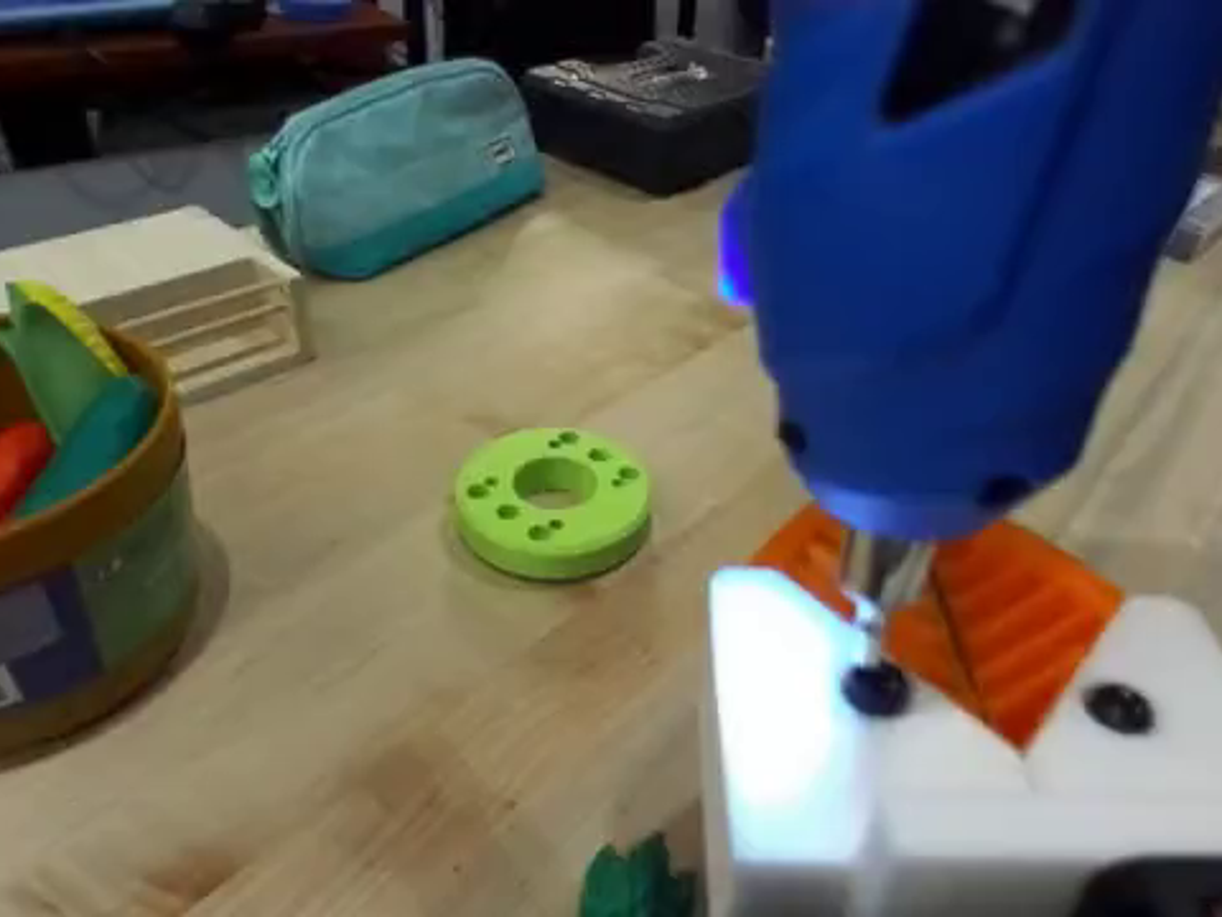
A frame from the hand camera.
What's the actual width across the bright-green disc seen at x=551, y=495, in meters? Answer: About 0.084 m across.
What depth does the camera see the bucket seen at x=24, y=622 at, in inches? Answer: That's 10.7 in.
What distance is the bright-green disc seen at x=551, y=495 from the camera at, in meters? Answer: The depth is 0.435 m.
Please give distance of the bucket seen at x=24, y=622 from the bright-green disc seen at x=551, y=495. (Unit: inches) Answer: approx 8.4 in
